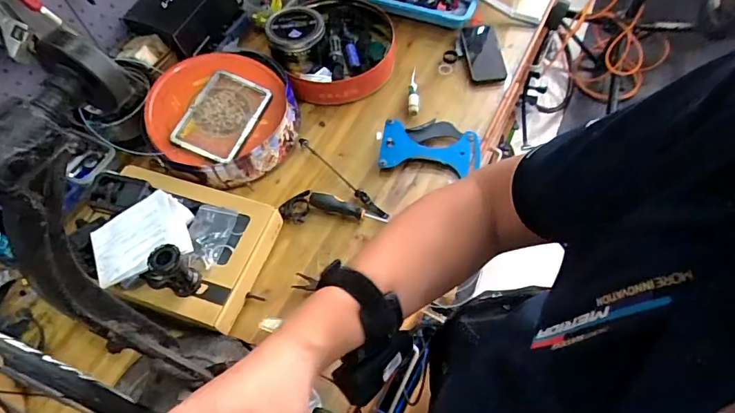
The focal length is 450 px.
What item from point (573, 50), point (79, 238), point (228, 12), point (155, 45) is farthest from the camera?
point (573, 50)

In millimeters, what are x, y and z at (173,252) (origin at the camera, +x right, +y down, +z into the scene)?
(-281, 67, 648)

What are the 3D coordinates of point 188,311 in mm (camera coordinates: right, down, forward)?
(-279, 164, 694)

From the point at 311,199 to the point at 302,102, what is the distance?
0.853 feet

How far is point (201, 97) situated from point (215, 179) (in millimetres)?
181

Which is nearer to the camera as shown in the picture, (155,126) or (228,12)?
(155,126)

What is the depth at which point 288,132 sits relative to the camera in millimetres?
880

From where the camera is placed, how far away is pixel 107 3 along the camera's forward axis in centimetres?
90.2

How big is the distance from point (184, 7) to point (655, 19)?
2261mm

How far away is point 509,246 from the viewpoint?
1.351 feet

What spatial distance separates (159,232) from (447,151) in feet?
1.785

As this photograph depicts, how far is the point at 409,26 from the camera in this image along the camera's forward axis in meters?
1.116

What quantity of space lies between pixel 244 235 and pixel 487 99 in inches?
23.55

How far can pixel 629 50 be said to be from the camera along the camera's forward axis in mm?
2022

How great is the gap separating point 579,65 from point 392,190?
6.401 ft

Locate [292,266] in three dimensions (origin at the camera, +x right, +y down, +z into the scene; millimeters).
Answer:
(-133, 108, 794)

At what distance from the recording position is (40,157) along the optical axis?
0.909 ft

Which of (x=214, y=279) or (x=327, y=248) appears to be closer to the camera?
(x=214, y=279)

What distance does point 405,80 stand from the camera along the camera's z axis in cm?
104.9

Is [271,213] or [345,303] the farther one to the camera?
[271,213]

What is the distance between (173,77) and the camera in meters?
0.857

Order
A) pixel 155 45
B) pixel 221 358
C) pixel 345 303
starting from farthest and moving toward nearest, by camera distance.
1. pixel 155 45
2. pixel 221 358
3. pixel 345 303

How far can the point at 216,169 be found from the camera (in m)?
0.812
